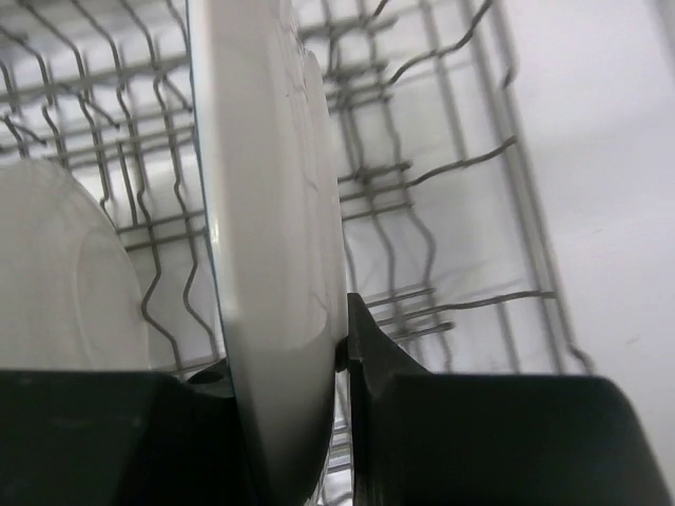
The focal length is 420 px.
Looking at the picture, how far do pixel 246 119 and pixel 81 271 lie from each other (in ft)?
0.591

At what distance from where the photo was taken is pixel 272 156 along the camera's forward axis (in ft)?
0.232

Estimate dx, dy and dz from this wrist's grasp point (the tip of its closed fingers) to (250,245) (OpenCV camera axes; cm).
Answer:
(-0.9, -2.0, -8.3)

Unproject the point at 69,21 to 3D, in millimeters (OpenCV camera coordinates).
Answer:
(-220, -181, 324)

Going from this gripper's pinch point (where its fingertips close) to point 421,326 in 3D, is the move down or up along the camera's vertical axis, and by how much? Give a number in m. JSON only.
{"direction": "down", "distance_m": 0.041}

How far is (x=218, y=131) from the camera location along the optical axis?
64 millimetres

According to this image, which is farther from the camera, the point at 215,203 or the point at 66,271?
the point at 66,271

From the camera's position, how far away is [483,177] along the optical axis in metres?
0.340

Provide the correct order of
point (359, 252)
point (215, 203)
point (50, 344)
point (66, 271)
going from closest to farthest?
point (215, 203), point (50, 344), point (66, 271), point (359, 252)

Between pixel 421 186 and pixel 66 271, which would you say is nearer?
pixel 66 271

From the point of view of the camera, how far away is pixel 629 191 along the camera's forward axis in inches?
13.69

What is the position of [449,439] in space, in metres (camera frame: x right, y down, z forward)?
(0.008, 0.014, 0.031)

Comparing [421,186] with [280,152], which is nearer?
[280,152]

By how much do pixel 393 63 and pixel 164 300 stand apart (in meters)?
0.266

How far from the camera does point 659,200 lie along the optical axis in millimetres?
348

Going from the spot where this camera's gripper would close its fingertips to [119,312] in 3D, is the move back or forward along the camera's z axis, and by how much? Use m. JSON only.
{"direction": "forward", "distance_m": 0.091}

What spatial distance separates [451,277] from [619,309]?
0.475 feet

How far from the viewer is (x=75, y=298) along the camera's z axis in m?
0.189

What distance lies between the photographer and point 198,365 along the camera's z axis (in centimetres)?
31.8

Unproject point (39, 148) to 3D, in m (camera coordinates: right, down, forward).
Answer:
(-0.243, -0.081, 0.323)

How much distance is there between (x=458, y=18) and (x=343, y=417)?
13.46 inches

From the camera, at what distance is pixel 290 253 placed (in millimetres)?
73

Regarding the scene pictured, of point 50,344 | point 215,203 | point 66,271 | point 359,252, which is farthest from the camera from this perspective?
point 359,252

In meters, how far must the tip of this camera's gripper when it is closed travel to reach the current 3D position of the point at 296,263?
0.076

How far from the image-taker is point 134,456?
0.032 metres

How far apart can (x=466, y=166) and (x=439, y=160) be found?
0.076ft

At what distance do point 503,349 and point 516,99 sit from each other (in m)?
0.209
